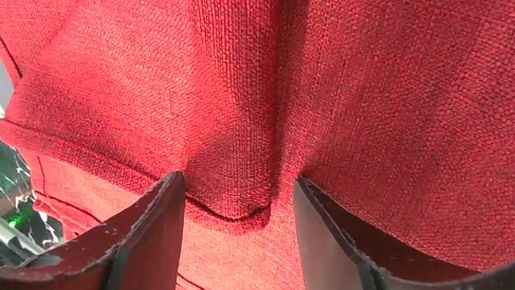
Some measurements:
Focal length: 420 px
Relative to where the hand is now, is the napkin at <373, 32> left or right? right
